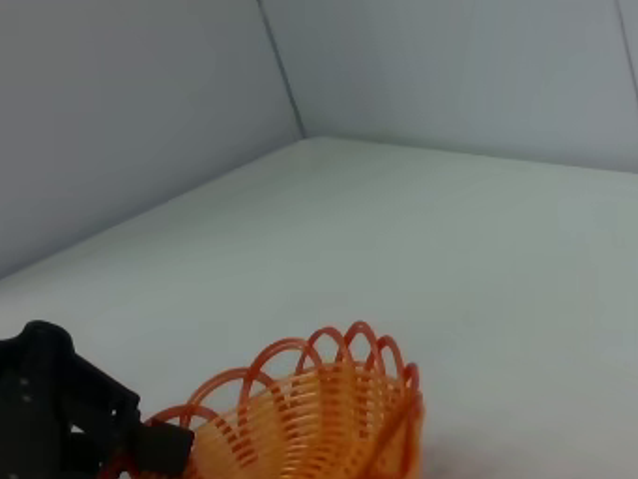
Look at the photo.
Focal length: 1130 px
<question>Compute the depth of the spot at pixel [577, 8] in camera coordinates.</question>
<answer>Around 63.4 cm.</answer>
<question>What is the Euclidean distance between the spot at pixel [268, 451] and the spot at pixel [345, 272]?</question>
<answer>Around 21.9 cm.</answer>
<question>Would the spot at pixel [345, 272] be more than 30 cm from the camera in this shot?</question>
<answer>Yes.</answer>
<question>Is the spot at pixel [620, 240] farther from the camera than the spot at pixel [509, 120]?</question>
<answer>No.</answer>
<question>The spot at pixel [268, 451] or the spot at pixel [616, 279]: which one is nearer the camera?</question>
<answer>The spot at pixel [268, 451].</answer>
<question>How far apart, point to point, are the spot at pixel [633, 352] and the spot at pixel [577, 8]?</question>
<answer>Around 24.3 cm.</answer>
